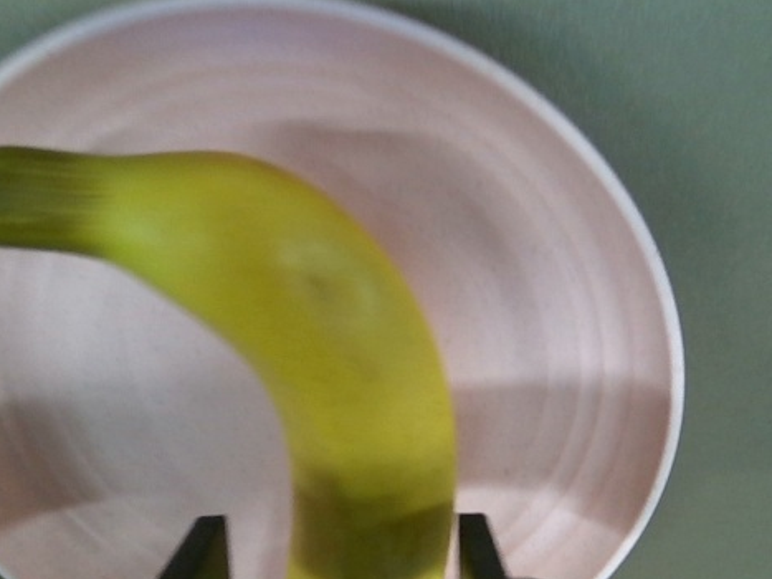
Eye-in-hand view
The straight-line distance between the gripper tips and the pink plate at (546, 313) is 80 mm.
From the end effector fingertips to the banana at (329, 396) it is 57 mm.
